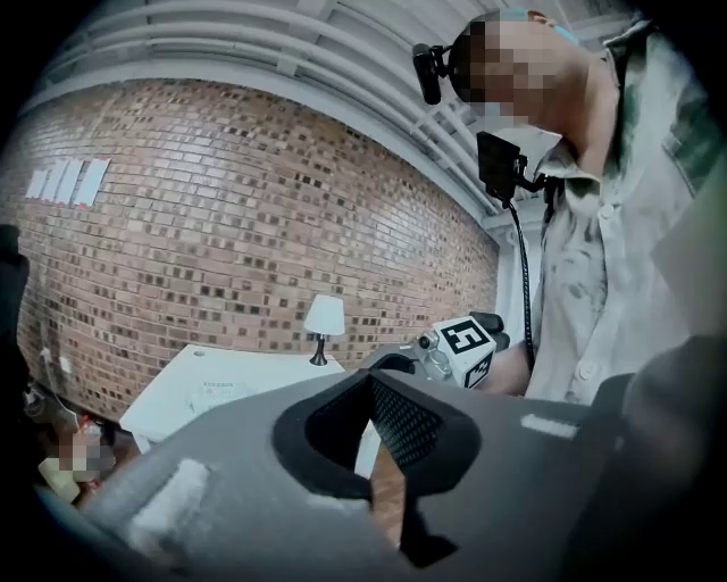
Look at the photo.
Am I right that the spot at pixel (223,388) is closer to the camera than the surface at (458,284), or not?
Yes
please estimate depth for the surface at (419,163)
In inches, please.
52.9
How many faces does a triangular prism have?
Five faces
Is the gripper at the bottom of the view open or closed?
The gripper's jaws look partly open, with a gap between them.
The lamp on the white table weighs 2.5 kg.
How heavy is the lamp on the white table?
The lamp weighs 2.5 kg.
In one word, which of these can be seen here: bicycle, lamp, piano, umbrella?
Lamp
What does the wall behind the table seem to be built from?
It seems to be made of bricks.
